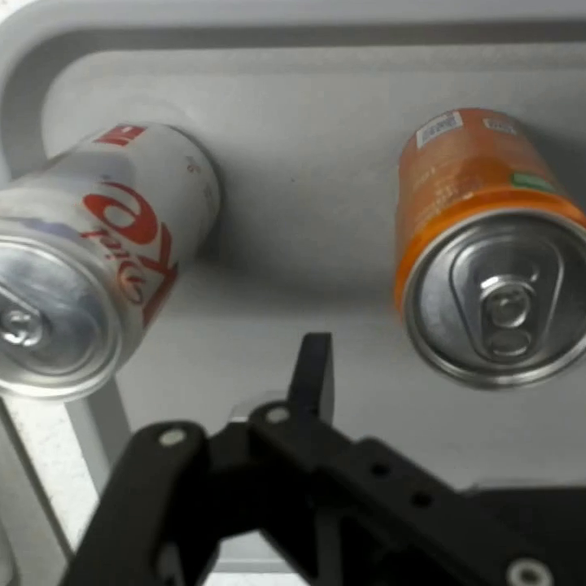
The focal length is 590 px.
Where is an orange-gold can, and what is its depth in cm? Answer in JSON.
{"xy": [504, 283], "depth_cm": 14.6}
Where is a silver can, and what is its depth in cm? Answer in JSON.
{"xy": [45, 275], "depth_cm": 14.8}
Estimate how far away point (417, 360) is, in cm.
28.7
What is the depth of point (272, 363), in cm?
28.8
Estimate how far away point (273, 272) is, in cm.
26.3
